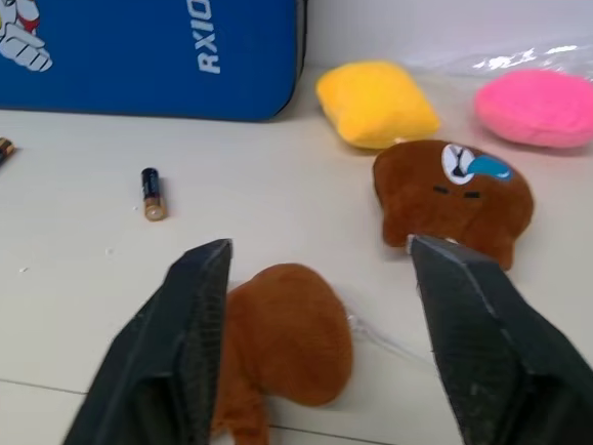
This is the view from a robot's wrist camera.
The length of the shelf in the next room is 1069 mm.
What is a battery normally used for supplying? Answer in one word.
Power

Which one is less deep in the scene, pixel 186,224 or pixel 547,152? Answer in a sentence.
Looking at pixel 186,224 and pixel 547,152, what sits nearer the lens is pixel 186,224.

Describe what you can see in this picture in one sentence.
Two dark gripper fingers reach over a pale surface holding brown, yellow and pink plush items, a couple of batteries and a blue case with white lettering.

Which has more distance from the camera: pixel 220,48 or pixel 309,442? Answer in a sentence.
Of pixel 309,442 and pixel 220,48, the camera is farther from pixel 220,48.

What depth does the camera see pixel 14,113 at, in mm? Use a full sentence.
The distance between the camera and pixel 14,113 comes out to 397 mm.

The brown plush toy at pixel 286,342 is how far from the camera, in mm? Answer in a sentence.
The estimated depth of the brown plush toy at pixel 286,342 from the camera is 184 mm.

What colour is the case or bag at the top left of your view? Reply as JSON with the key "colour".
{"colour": "blue"}

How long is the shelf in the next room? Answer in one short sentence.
The shelf in the next room is 1069 mm long.

